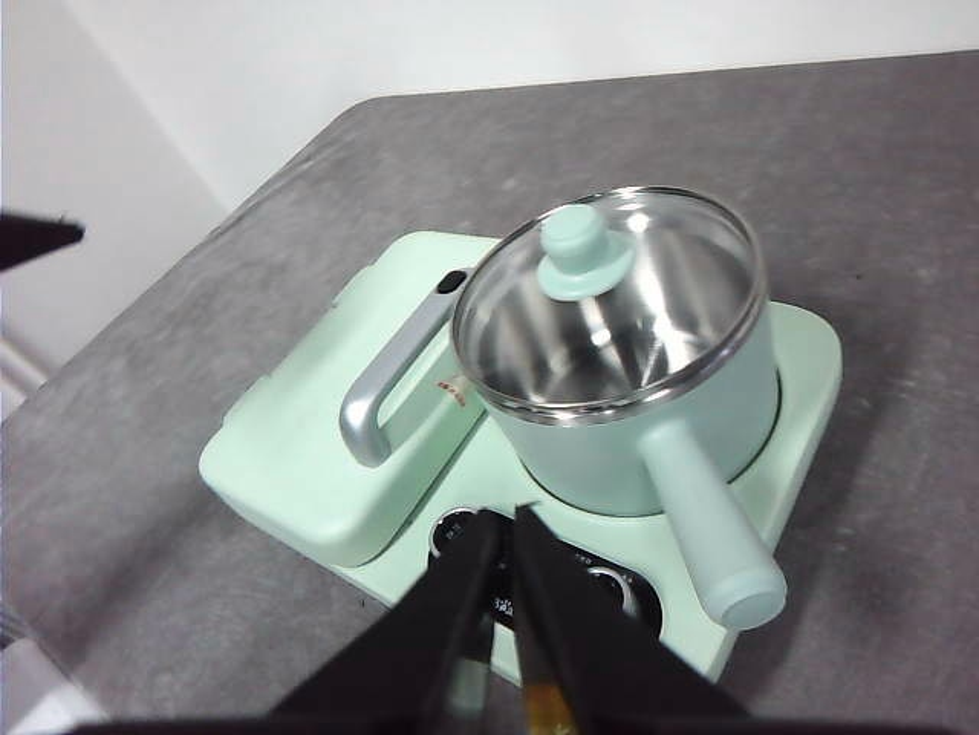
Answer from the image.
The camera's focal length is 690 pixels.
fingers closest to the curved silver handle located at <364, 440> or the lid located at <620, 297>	the lid
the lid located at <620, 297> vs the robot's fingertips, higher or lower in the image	higher
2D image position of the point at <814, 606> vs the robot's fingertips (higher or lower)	lower
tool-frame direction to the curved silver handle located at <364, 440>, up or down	down
